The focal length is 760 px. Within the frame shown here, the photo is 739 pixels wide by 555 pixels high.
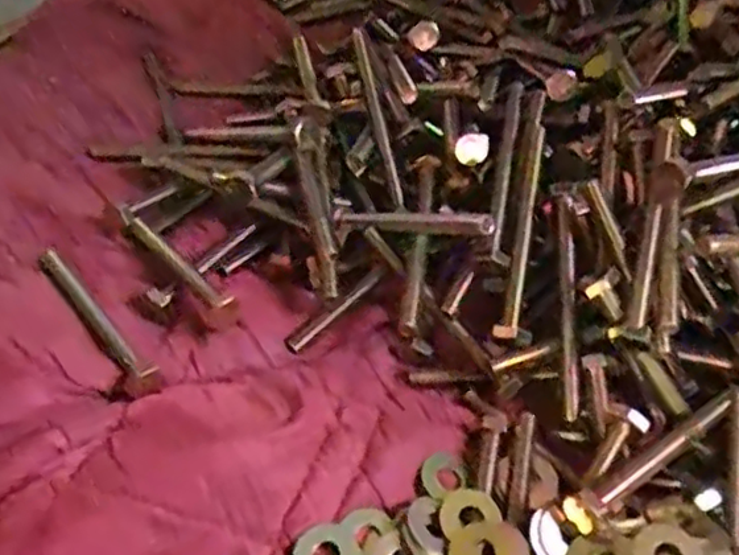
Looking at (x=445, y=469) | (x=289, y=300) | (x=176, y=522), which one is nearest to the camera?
(x=176, y=522)

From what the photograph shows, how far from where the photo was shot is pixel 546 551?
0.286 m

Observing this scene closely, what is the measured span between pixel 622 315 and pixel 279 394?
0.492ft

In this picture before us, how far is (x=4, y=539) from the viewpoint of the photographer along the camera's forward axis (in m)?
0.289

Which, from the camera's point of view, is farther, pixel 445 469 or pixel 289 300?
pixel 289 300

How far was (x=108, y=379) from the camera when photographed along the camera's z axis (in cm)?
32.3

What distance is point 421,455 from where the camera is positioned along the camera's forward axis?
1.057ft

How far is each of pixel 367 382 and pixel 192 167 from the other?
0.154 m

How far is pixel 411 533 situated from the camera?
0.976ft

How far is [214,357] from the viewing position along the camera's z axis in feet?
1.105

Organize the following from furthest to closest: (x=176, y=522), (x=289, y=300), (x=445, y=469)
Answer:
(x=289, y=300)
(x=445, y=469)
(x=176, y=522)

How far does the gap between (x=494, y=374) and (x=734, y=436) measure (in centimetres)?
9.7

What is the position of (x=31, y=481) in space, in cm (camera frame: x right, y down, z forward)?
(-13.0, 7.8, 29.5)

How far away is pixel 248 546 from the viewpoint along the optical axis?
0.288 meters

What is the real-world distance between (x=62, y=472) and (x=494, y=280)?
0.641 ft

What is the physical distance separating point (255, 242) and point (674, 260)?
200 mm

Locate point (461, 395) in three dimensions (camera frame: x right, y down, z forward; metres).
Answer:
(0.041, 0.053, 0.341)

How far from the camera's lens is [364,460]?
0.314 metres

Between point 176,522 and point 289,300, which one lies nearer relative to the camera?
point 176,522

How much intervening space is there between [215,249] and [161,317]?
0.173 ft

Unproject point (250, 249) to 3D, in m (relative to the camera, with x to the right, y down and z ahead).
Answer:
(-0.061, -0.014, 0.389)

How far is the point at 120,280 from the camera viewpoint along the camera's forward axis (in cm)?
37.2

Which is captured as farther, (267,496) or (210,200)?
(210,200)
